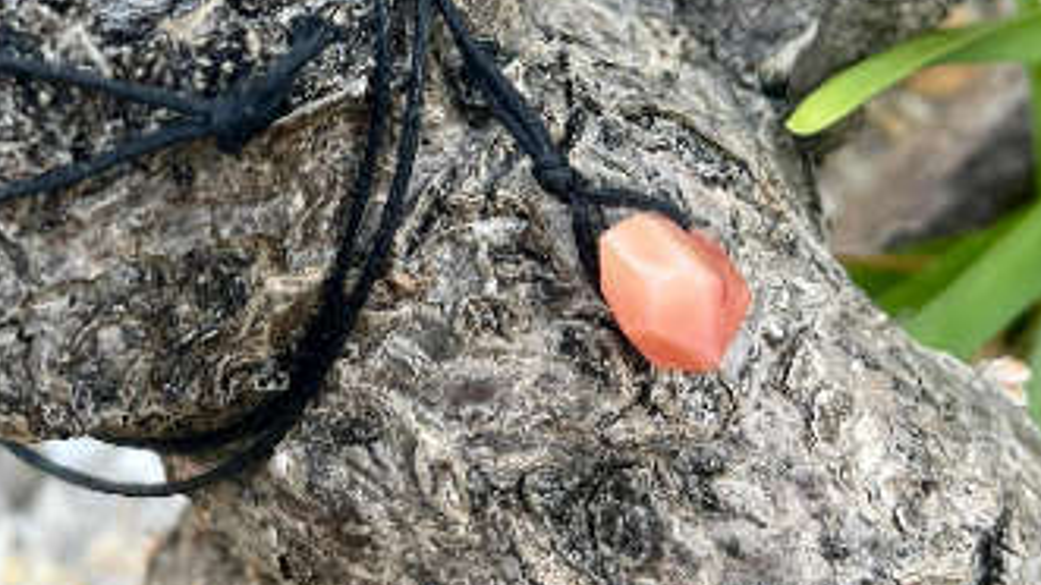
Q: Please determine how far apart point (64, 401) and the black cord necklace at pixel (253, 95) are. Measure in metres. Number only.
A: 0.027
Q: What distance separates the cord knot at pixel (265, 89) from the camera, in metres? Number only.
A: 0.154
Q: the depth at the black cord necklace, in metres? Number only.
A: 0.154
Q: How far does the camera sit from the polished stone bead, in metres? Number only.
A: 0.157
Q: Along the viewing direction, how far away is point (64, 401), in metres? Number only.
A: 0.162
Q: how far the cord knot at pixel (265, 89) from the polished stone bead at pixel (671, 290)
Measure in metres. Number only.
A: 0.031
